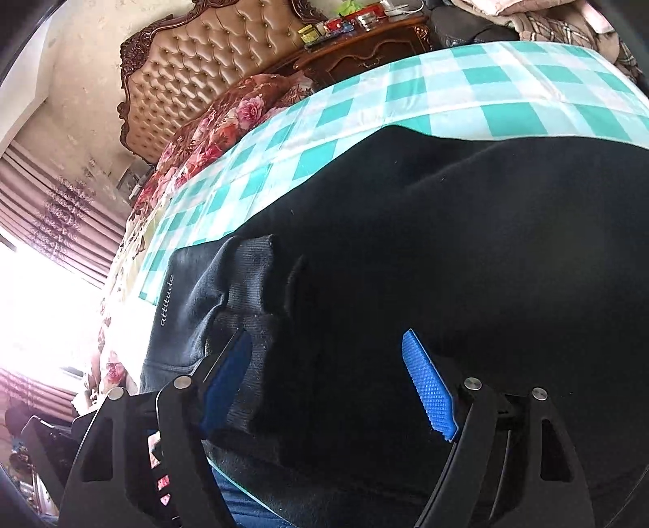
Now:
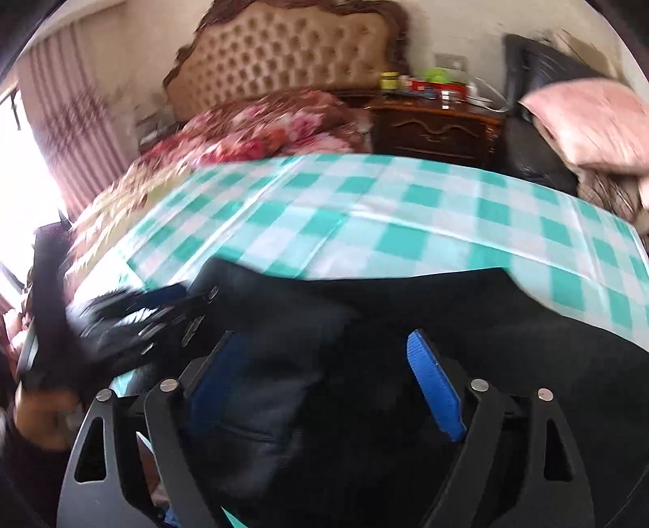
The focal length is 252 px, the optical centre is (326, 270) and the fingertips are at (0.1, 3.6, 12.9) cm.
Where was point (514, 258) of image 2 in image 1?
[435, 117]
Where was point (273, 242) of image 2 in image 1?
[224, 218]
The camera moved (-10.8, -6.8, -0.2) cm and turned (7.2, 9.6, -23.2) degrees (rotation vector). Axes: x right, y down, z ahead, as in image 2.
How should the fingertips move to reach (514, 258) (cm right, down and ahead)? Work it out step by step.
In image 1: (435, 117)
Lens distortion: too large to triangulate
Depth by eye ≈ 24.6 cm
Right of the camera ≈ 23.1 cm
Down from the camera ≈ -1.4 cm
Offset = (right, down, depth) - fingertips = (23.1, -1.4, 24.6) - (0.1, 3.6, 12.9) = (23.0, -5.0, 11.7) cm
Would the fingertips close on that exact spot? no
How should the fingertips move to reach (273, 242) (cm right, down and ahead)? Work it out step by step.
In image 1: (224, 218)
Lens distortion: too large to triangulate
Depth by eye ≈ 35.2 cm
Right of the camera = (x - centre x) · depth / focal length = (273 - 326) · 35.2 / 252 = -7.4 cm
Down from the camera = (y - centre y) · depth / focal length = (242 - 270) · 35.2 / 252 = -3.9 cm
Offset = (right, down, depth) - fingertips = (-7.4, -3.9, 35.2) - (0.1, 3.6, 12.9) = (-7.5, -7.5, 22.3) cm
Would the fingertips close on that exact spot? no
